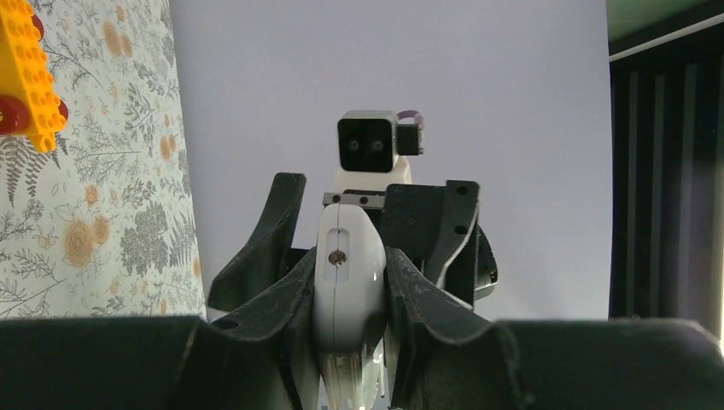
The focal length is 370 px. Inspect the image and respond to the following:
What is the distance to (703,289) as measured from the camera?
70.04 inches

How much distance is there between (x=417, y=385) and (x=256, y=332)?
1.21 inches

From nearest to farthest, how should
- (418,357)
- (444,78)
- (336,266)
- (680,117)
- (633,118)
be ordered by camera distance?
1. (418,357)
2. (336,266)
3. (444,78)
4. (680,117)
5. (633,118)

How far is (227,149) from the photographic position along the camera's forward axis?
29.26 inches

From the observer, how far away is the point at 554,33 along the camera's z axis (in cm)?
80.8

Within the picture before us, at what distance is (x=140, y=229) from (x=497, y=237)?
0.701 m

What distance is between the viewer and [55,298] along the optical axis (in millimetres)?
310

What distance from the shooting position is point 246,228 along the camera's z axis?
765 mm

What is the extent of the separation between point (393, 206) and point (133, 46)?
48.7 centimetres

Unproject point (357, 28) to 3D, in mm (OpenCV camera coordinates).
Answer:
(-13, -374, 758)

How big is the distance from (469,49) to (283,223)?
0.724m

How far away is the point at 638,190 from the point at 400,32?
1.949 meters

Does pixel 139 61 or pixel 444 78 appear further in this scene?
pixel 444 78

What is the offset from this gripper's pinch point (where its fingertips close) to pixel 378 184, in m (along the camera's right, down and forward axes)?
(0.013, -0.037, 0.125)

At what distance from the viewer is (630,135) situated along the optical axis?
204.5cm

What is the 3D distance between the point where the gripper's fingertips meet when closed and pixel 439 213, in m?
0.100

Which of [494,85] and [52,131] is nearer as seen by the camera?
[52,131]

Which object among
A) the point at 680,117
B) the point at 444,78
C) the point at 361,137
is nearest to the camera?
the point at 361,137

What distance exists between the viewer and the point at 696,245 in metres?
1.785

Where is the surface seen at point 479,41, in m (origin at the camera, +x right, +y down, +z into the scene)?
(0.251, -0.363, 0.791)

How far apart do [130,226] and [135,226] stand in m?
0.014

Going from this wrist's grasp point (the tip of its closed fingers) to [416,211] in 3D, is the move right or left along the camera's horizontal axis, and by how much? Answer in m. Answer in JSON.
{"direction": "right", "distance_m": 0.036}

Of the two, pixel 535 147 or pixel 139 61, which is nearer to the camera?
pixel 139 61

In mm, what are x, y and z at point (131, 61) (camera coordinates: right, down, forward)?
(-319, -202, 499)

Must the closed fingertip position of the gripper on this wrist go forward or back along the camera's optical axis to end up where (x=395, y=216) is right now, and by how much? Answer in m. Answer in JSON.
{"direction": "forward", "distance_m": 0.092}

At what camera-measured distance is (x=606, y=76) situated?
0.833 metres

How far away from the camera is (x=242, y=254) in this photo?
18.4 cm
